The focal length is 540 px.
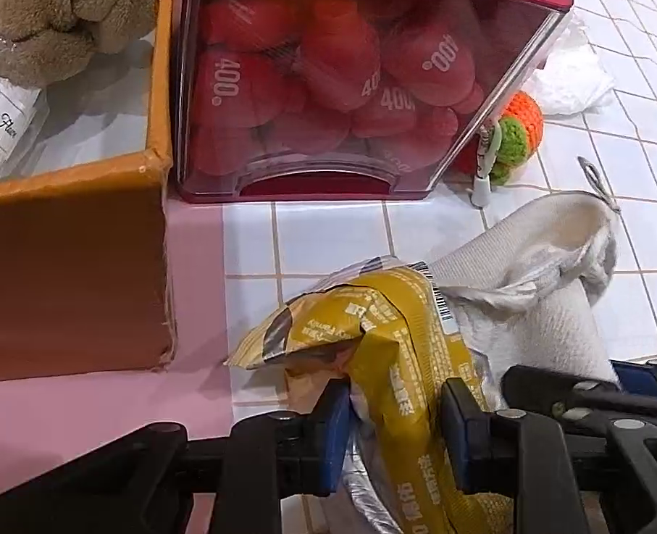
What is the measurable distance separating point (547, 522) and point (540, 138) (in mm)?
206

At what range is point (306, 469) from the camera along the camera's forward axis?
97 millimetres

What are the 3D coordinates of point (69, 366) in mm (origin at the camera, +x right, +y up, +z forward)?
(-85, -32, 159)

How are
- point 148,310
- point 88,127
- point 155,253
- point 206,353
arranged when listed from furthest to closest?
point 88,127
point 206,353
point 148,310
point 155,253

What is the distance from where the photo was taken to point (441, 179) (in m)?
0.245

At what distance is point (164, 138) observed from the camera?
0.279 feet

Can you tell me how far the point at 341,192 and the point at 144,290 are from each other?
123 millimetres

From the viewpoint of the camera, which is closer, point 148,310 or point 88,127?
point 148,310

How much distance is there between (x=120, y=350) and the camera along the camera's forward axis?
0.152 metres

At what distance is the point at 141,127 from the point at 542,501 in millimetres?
204

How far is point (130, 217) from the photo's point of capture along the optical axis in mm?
88

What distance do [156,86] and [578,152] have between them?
262 mm

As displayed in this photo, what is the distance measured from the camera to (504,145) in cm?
22.0

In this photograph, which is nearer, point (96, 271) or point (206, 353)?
point (96, 271)

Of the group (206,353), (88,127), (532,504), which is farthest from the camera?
(88,127)

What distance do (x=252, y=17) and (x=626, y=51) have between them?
0.354m

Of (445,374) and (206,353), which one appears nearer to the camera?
(445,374)

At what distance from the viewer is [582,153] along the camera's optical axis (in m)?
0.283

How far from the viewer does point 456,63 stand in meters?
0.167

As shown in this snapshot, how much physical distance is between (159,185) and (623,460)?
89 millimetres

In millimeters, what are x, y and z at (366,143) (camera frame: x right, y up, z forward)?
(14, 47, 200)

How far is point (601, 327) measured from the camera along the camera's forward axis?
0.765 feet

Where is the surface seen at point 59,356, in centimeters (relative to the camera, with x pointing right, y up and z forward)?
(-8.3, -2.7, 14.9)
